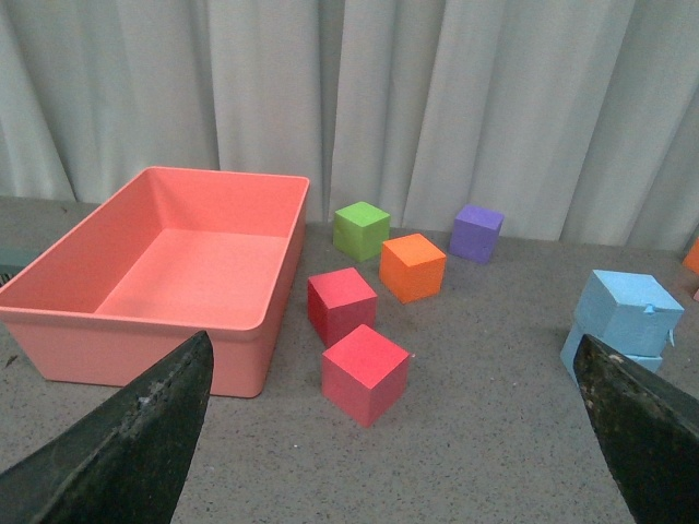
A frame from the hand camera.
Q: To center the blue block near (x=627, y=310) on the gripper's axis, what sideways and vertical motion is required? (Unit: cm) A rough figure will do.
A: 24 cm right, 16 cm down
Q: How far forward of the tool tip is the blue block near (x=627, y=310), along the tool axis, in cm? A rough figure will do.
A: 24 cm
